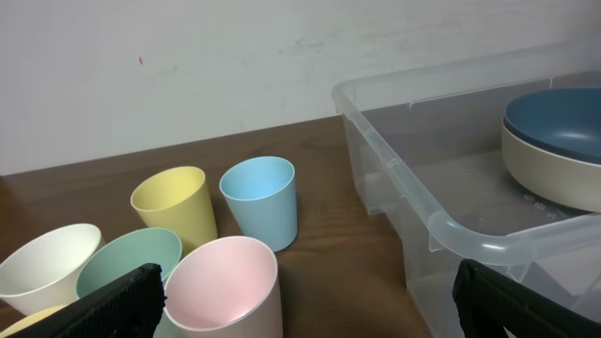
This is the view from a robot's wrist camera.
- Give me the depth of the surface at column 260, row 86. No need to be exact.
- Roughly 0.57 meters.
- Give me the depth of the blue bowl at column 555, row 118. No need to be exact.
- Roughly 0.37 meters.
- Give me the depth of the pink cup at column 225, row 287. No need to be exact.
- Roughly 0.24 meters.
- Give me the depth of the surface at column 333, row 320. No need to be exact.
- Roughly 0.26 meters.
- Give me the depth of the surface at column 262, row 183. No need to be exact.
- Roughly 0.34 meters.
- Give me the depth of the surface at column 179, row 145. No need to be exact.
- Roughly 0.61 meters.
